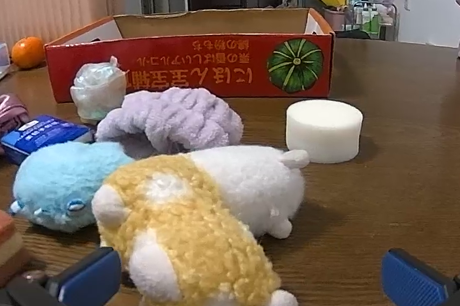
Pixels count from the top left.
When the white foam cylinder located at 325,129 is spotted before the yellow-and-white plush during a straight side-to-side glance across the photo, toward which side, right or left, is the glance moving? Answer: Left.
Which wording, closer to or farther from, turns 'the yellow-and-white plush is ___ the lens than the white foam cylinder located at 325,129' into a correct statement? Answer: Closer to.
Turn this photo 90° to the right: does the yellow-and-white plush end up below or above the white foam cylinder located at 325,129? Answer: Above.
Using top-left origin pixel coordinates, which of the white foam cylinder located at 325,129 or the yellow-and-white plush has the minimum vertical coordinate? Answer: The white foam cylinder.
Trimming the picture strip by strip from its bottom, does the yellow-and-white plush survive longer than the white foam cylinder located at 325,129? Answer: No.
